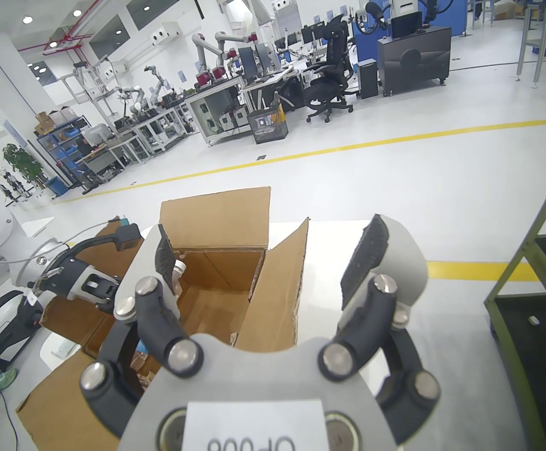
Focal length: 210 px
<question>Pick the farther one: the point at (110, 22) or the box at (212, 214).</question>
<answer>The point at (110, 22)</answer>
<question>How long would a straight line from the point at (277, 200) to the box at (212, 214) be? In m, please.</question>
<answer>~1.45 m</answer>
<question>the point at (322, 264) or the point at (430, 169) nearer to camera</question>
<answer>The point at (322, 264)</answer>
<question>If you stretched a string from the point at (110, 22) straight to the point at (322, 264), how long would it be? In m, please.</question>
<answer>~8.85 m</answer>
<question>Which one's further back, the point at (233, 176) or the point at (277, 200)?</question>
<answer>The point at (233, 176)</answer>
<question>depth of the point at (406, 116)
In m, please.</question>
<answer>~2.24 m</answer>
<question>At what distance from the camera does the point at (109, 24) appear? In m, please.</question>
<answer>~5.33 m</answer>
